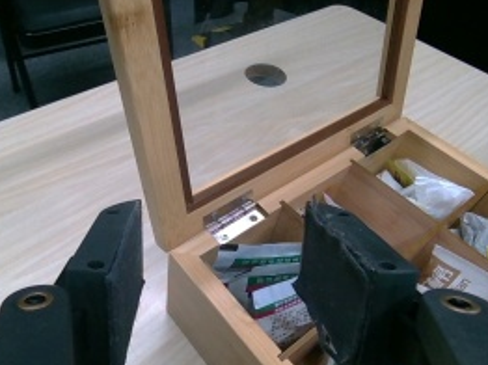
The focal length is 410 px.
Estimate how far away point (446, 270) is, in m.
0.242
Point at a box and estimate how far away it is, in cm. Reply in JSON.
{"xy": [220, 198], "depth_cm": 23.6}
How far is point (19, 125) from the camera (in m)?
0.399
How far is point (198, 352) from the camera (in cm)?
26.5
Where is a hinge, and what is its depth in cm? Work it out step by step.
Location: (230, 220)
Opposite edges: (227, 206), (241, 232)
Span in pixels = √((241 − 227)² + (232 − 206)²) = 30 px
True span ≈ 1.8 cm
Depth = focal length × true span / span in pixels = 410 × 1.8 / 30 = 24.6 cm
